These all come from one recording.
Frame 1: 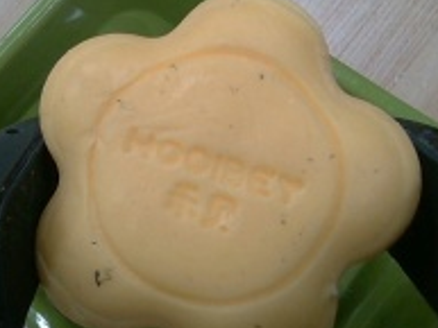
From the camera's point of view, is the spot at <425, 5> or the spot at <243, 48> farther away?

The spot at <425, 5>

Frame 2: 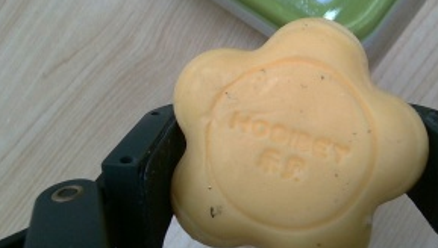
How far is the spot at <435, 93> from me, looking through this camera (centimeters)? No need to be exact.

13 cm

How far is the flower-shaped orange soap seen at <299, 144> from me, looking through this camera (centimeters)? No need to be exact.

6 cm

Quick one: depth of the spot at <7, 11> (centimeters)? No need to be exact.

21 cm

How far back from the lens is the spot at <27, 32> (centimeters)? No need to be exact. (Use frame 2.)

20 cm

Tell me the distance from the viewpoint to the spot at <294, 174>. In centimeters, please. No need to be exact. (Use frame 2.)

6 cm

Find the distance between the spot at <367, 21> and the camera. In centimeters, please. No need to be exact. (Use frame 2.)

11 cm

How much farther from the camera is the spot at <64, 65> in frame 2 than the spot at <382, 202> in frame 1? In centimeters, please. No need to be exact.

13 cm

